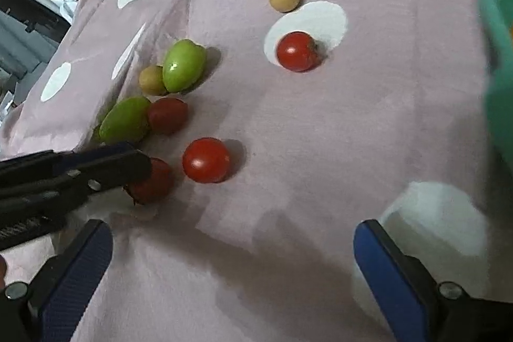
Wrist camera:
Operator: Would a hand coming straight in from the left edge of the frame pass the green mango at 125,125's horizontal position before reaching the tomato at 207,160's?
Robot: yes
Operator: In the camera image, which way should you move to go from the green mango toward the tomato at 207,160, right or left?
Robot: right
